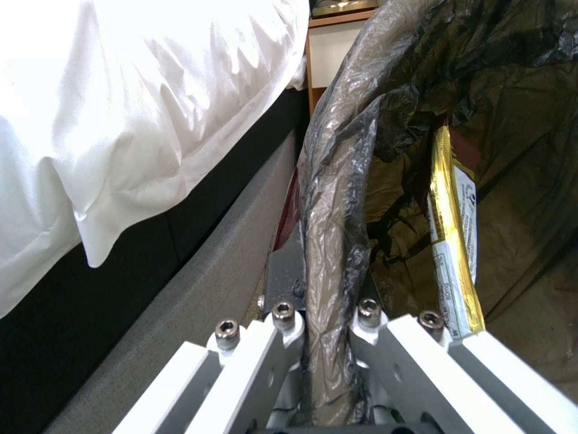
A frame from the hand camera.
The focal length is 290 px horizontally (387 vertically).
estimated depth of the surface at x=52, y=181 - 20.8 centimetres.
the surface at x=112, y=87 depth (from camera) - 25.5 centimetres.
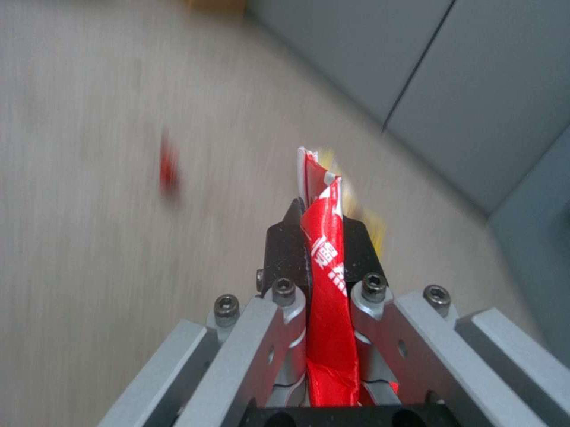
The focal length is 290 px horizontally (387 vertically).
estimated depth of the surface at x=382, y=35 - 82.1 centimetres.
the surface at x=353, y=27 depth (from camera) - 83.6 centimetres.
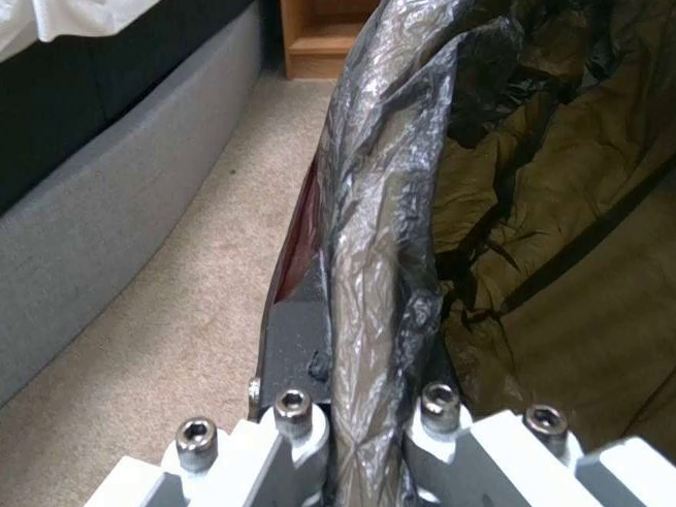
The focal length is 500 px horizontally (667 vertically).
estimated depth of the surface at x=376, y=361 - 10.4 centimetres.
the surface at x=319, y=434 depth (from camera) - 10.0 centimetres.
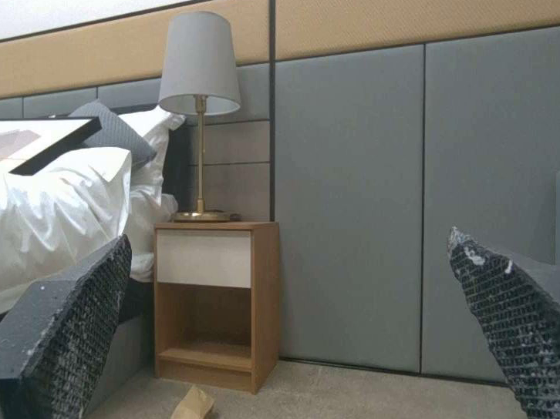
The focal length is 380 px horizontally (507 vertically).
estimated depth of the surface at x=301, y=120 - 145.0 centimetres.
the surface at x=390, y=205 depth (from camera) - 137.7 centimetres.
